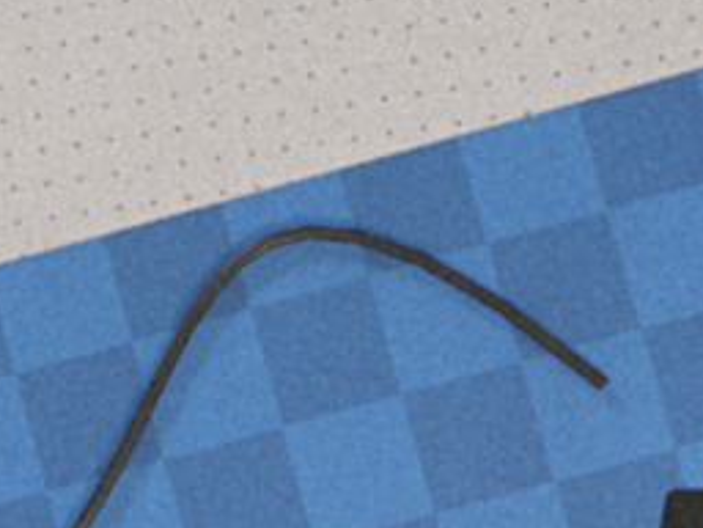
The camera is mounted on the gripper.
**Question:** How far off is point 317,435 from point 525,416 (centimetres)? A rough figure will do. Just the number.
**Answer:** 6

**Question:** What distance separates point 317,435 from the camera (centimetres)? A rough figure will do. Just the number.
**Answer:** 44

**Question:** How far back from the lens is point 619,270 (centimetres)? A rough figure will do. Just the number.
**Answer:** 45

